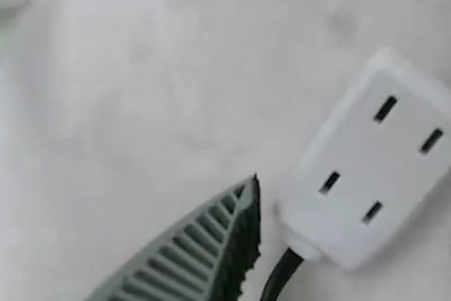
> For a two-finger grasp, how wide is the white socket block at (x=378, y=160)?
0.033m.
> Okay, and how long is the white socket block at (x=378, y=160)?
0.063m.
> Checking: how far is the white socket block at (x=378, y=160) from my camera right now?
0.133m.
